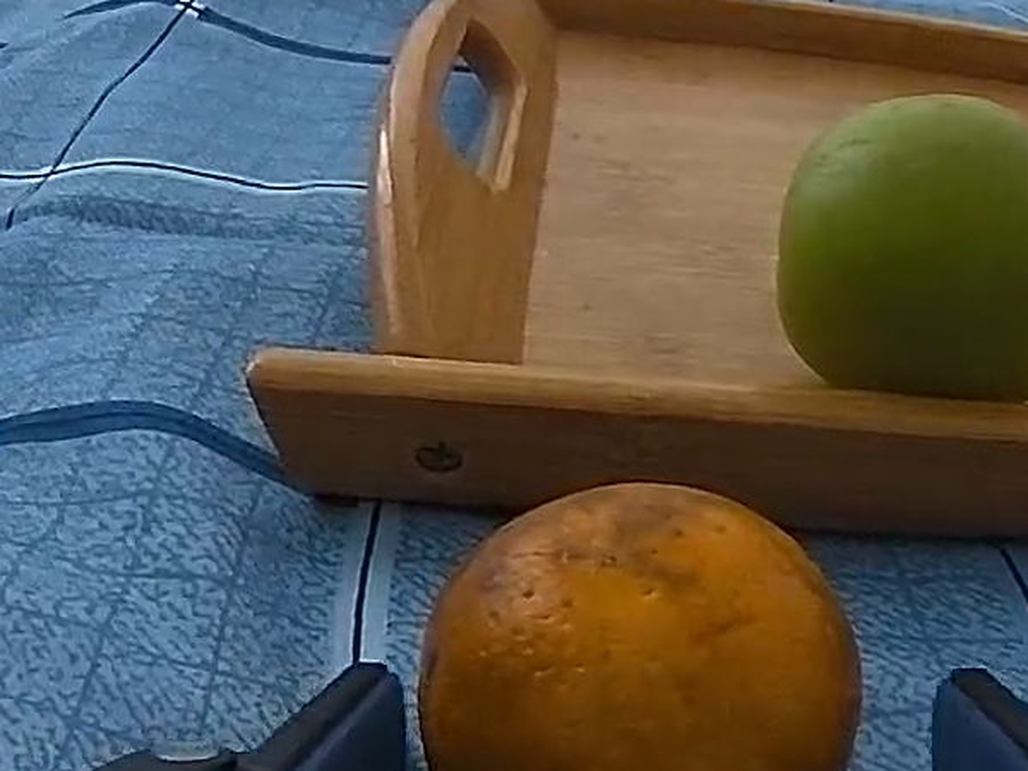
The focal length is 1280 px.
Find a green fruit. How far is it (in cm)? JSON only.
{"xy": [927, 216], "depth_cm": 20.9}
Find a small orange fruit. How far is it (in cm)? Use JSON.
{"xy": [643, 665], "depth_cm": 13.3}
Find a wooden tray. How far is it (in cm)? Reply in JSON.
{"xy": [576, 317], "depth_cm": 25.9}
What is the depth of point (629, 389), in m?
0.204
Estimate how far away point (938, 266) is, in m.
0.210
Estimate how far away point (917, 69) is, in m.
0.423
